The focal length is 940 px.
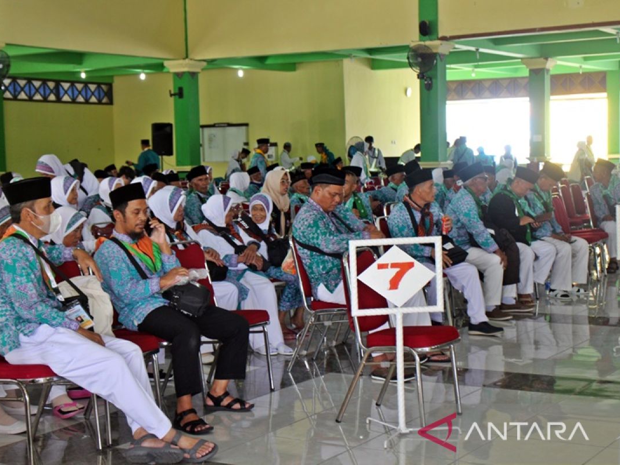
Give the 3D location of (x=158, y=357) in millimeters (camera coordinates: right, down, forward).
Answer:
(-950, 788, 5902)

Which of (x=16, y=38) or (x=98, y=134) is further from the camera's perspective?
(x=98, y=134)

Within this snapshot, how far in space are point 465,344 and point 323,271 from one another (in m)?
1.32

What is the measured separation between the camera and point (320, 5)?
13.1 metres

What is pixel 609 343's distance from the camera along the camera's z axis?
20.8 ft

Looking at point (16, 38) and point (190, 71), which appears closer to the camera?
point (16, 38)

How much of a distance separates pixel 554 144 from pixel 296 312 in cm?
2208

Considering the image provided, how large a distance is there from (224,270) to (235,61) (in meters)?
12.3

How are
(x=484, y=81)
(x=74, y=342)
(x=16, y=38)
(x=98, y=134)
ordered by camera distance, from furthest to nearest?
(x=484, y=81) → (x=98, y=134) → (x=16, y=38) → (x=74, y=342)

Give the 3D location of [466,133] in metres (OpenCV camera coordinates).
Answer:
(4.66, -2.95, 27.99)

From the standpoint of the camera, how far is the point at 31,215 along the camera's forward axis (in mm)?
4183

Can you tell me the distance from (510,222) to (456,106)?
20757 mm

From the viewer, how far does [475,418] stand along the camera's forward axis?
4.63 metres

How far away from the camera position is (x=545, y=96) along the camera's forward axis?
19.6 metres

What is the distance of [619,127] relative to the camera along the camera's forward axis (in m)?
25.1

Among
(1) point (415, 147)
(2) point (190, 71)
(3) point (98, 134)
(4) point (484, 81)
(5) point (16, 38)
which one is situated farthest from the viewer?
(4) point (484, 81)

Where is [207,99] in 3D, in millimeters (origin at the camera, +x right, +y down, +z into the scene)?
(-2321, -2996, 21178)

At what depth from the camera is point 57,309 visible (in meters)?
4.21

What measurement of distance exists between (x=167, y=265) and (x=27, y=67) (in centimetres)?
1509

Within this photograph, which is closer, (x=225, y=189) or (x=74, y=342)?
(x=74, y=342)

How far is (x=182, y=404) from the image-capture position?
4.59m

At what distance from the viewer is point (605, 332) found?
677 centimetres

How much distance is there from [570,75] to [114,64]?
13.5m
